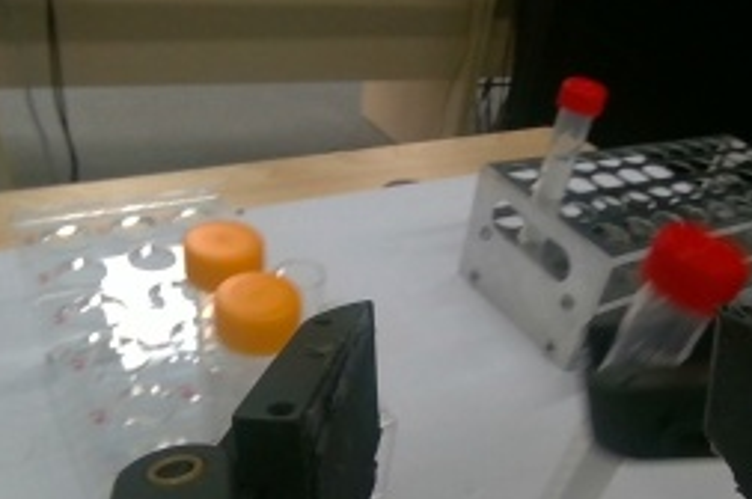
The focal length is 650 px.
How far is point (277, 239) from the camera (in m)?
0.393
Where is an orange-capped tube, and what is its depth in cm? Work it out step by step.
Pixel: (221, 242)
Edges: (185, 255), (263, 255)
Apparent size = 263 − 185 = 78 px
Real size ≈ 1.9 cm
Distance = focal length × real size / apparent size = 650 × 1.9 / 78 = 15.8 cm
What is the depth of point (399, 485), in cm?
27.0
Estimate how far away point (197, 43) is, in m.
1.395
